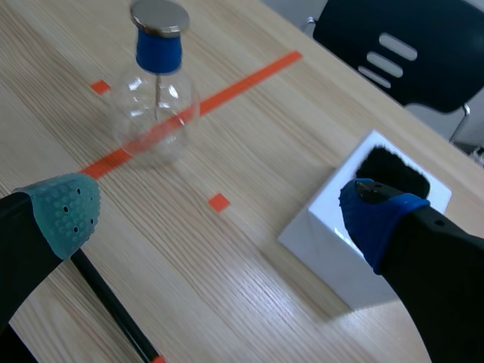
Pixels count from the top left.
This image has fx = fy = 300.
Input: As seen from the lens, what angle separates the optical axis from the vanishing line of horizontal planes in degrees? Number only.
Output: 56
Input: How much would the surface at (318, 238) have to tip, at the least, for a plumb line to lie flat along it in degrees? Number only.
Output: 1
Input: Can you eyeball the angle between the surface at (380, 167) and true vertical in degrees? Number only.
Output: 79
